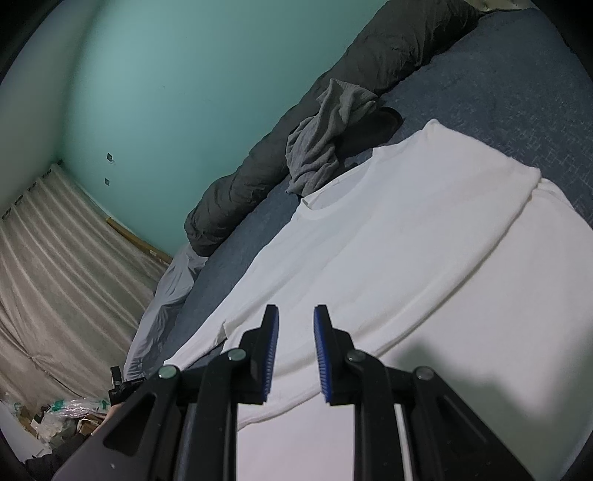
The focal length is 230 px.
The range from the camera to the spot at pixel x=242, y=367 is 3.0 in.
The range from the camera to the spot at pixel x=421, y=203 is 8.2 in.
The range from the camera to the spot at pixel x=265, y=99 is 37.5 in.
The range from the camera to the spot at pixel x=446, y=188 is 7.3 in.
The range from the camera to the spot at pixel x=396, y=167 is 11.4 in.
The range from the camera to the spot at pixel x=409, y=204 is 8.8 in.
